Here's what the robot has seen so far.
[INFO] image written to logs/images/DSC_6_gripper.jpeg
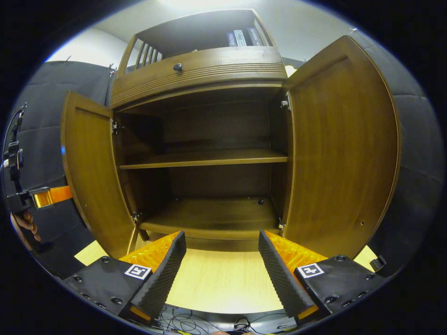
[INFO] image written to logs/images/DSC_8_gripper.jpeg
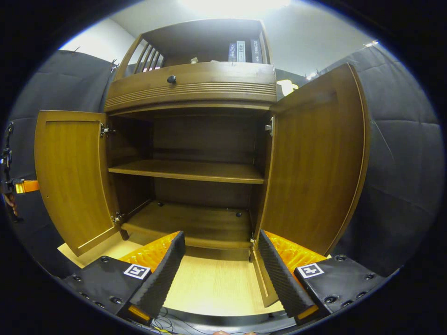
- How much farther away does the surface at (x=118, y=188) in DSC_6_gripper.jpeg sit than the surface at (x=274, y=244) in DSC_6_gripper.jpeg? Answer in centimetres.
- The range offset of the surface at (x=118, y=188) in DSC_6_gripper.jpeg beyond the surface at (x=274, y=244) in DSC_6_gripper.jpeg is 29.0 cm.
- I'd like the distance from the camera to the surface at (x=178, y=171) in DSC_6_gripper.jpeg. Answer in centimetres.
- The distance from the camera to the surface at (x=178, y=171) in DSC_6_gripper.jpeg is 70.2 cm.
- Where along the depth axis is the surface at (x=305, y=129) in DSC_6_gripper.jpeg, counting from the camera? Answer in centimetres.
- Looking through the camera, the surface at (x=305, y=129) in DSC_6_gripper.jpeg is about 27.0 cm away.
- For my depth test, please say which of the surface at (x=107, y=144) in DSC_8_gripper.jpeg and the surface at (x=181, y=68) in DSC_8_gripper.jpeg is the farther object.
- Out of the surface at (x=107, y=144) in DSC_8_gripper.jpeg and the surface at (x=181, y=68) in DSC_8_gripper.jpeg, the one further from the camera is the surface at (x=107, y=144) in DSC_8_gripper.jpeg.
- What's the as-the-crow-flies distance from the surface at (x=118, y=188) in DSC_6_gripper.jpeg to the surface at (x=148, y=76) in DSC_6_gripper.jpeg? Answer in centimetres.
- The vector from the surface at (x=118, y=188) in DSC_6_gripper.jpeg to the surface at (x=148, y=76) in DSC_6_gripper.jpeg has a length of 39.6 cm.
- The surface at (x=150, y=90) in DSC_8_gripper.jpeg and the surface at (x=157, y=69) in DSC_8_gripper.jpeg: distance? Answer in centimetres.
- Between the surface at (x=150, y=90) in DSC_8_gripper.jpeg and the surface at (x=157, y=69) in DSC_8_gripper.jpeg, the distance is 8.4 cm.
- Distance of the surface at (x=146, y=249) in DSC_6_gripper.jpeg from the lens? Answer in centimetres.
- The camera depth at the surface at (x=146, y=249) in DSC_6_gripper.jpeg is 9.3 cm.
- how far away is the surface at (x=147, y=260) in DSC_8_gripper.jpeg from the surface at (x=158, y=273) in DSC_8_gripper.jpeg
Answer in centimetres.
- Measured in 3D, the distance from the surface at (x=158, y=273) in DSC_8_gripper.jpeg to the surface at (x=147, y=260) in DSC_8_gripper.jpeg is 2.2 cm.
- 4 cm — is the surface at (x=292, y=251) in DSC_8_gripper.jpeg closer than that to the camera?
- No.
